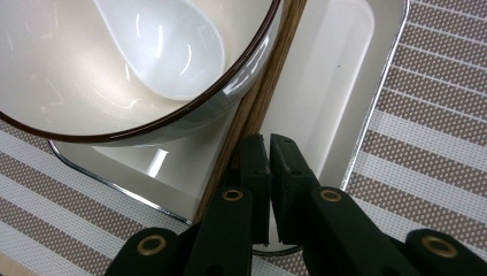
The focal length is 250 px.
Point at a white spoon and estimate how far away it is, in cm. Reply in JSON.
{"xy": [167, 52], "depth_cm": 11.6}
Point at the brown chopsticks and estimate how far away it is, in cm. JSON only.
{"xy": [259, 109], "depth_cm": 10.8}
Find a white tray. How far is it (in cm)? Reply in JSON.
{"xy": [338, 75], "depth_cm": 13.1}
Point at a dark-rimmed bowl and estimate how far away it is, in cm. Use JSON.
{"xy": [59, 69], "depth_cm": 10.5}
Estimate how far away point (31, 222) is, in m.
0.14
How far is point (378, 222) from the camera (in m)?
0.12
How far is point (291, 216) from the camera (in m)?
0.08
